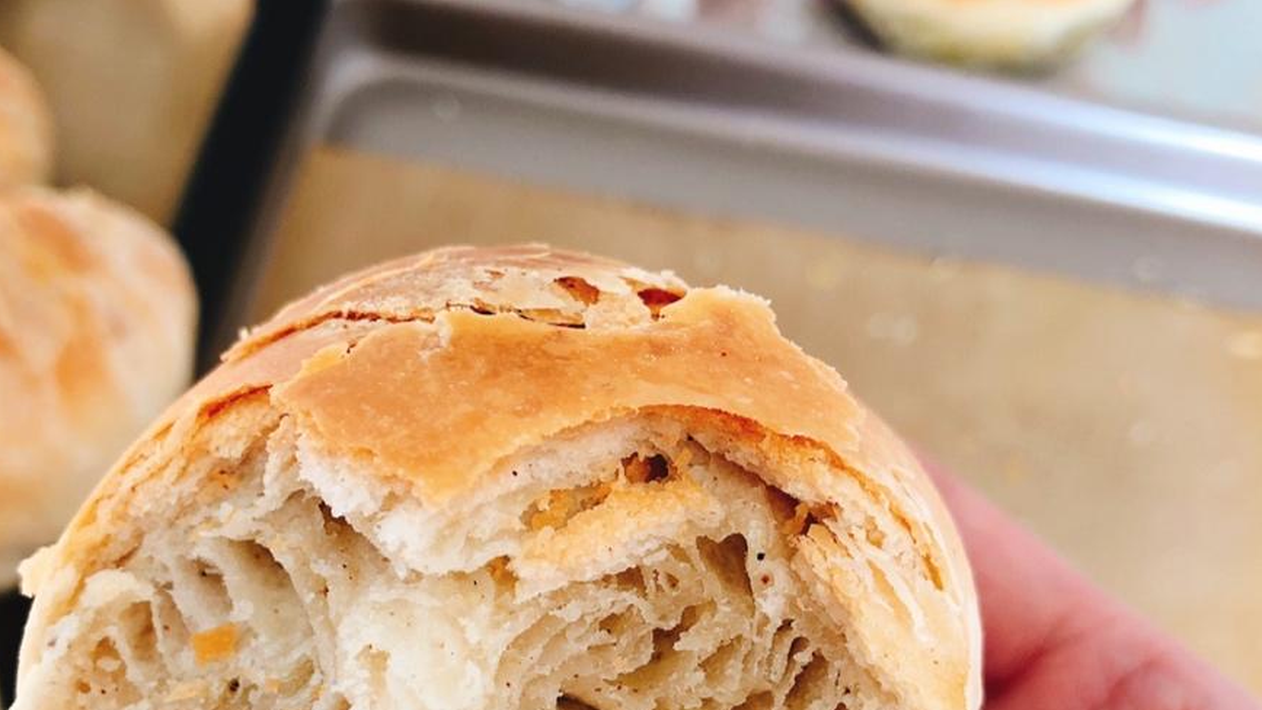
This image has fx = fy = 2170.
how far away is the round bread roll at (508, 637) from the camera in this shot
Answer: 6.2 inches
